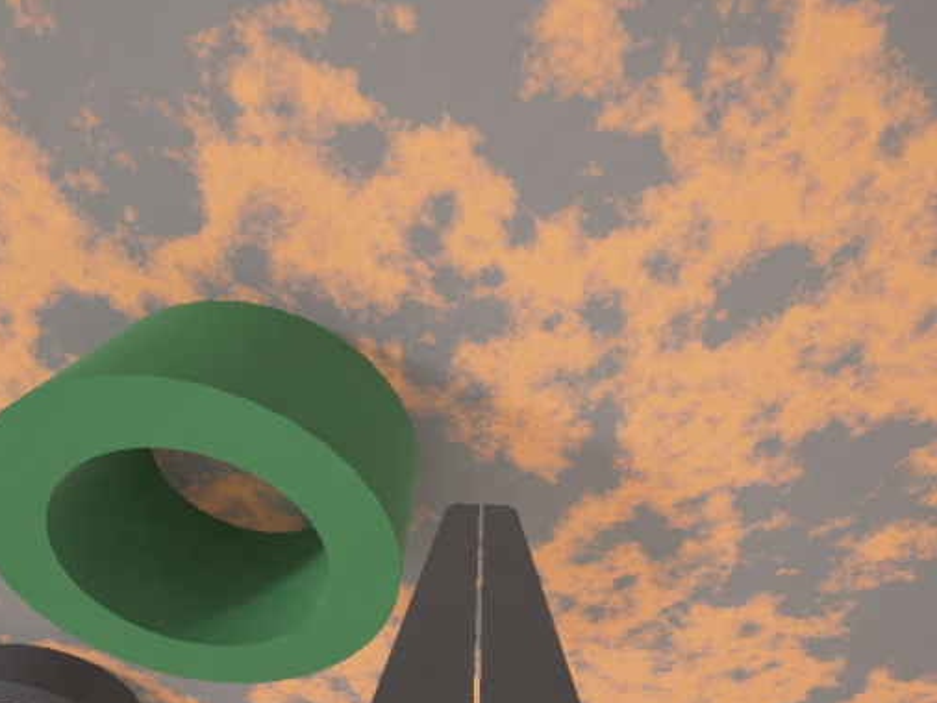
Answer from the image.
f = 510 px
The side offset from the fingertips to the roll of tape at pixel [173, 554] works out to 11 centimetres left.
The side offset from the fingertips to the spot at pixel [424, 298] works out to 2 centimetres left.
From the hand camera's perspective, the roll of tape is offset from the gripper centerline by 7 centimetres down.
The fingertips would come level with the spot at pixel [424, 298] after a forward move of 7 centimetres.
